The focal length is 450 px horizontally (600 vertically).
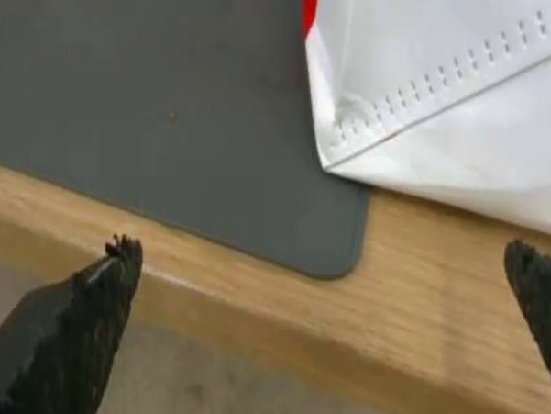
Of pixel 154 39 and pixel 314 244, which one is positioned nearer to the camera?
pixel 314 244

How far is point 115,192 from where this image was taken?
6.78 inches

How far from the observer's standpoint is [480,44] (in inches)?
5.69

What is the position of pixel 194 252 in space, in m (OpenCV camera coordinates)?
(-0.029, 0.012, 0.159)

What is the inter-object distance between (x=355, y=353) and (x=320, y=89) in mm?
82

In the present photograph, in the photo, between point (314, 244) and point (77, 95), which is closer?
point (314, 244)

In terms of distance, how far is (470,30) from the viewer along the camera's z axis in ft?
0.472

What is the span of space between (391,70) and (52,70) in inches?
5.96

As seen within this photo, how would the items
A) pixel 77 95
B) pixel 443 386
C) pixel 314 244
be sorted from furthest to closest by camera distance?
1. pixel 77 95
2. pixel 314 244
3. pixel 443 386

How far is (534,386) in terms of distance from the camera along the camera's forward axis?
0.140 m

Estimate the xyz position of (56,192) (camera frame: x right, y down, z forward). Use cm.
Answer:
(-8.2, -0.4, 17.0)

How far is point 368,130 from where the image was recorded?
0.561ft

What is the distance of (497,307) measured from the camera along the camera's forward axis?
0.156m

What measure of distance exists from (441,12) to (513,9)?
2.1cm

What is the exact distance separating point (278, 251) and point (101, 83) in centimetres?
10.8

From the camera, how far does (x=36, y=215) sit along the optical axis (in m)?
0.162

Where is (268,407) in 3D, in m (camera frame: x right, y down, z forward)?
(-0.014, 0.282, 0.820)

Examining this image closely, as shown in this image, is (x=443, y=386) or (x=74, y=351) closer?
(x=74, y=351)

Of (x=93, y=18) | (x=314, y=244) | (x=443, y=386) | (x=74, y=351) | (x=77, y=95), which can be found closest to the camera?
(x=74, y=351)

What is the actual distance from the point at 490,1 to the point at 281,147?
0.089 meters

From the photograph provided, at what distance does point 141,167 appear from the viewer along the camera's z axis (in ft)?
0.597

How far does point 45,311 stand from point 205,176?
96 millimetres

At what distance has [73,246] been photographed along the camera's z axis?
157 mm
